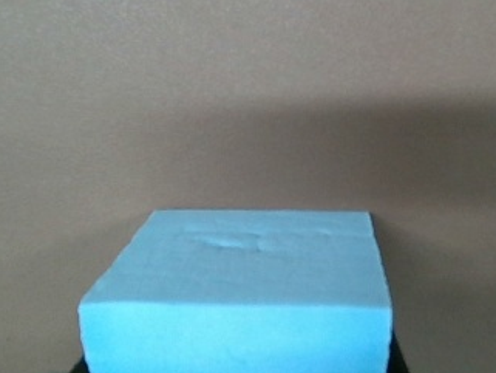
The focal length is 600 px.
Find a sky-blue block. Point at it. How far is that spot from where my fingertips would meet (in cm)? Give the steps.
Where the fingertips would meet: at (255, 342), depth ≈ 16.4 cm
Sky-blue block: at (237, 327), depth ≈ 11.7 cm
Ahead = object depth − fingertip depth = 11.7 − 16.4 = -4.7 cm
Right of the fingertips ≈ 0.0 cm
Down from the fingertips ≈ -2.0 cm
Distance = √(ahead² + right² + down²) = √((-4.7)² + 0.0² + (-2.0)²) = 5.1 cm
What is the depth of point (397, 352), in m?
0.134
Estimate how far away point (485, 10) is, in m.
0.160
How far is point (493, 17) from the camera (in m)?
0.160
